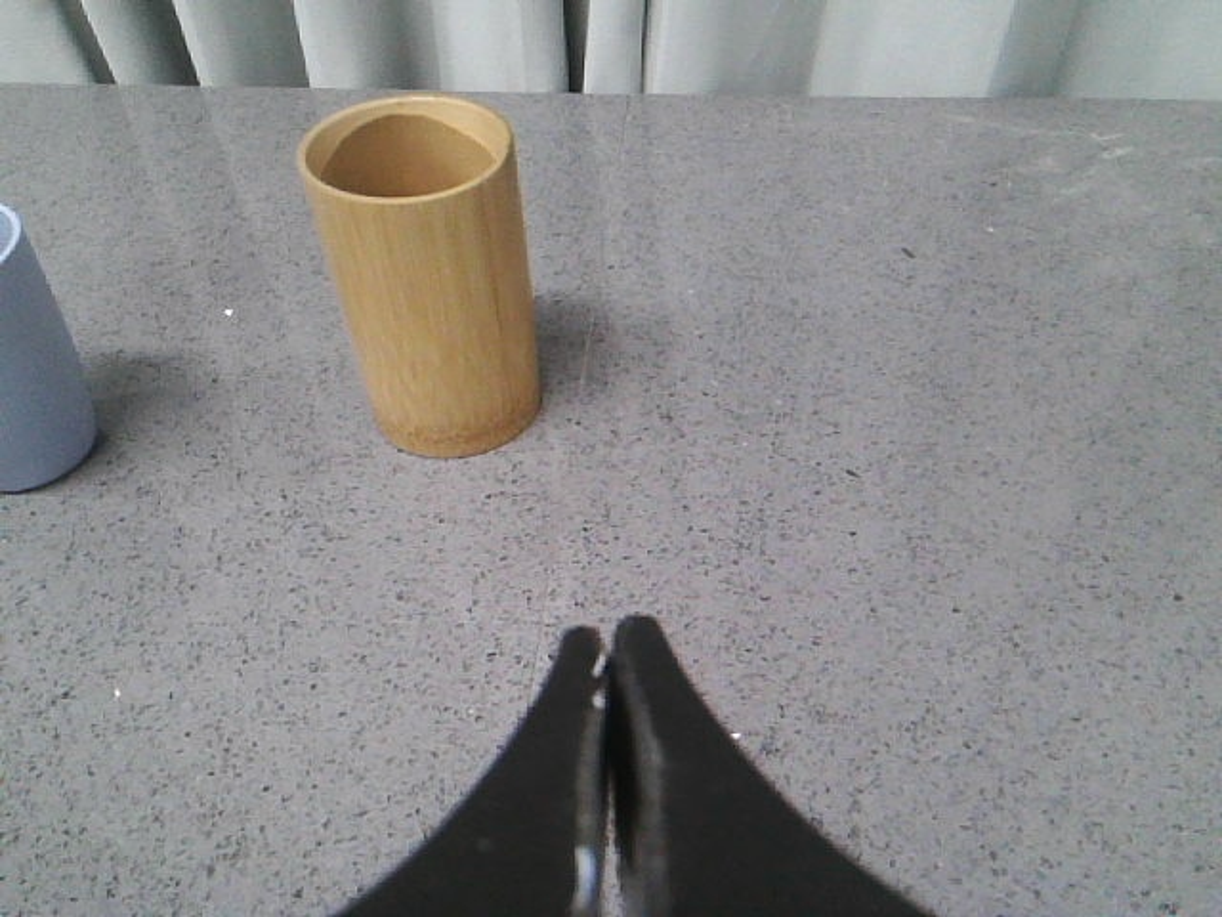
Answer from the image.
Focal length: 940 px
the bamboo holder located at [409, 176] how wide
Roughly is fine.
3 inches
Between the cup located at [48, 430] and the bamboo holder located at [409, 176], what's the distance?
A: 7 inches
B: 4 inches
A
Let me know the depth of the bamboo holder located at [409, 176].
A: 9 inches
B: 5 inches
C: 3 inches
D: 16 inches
D
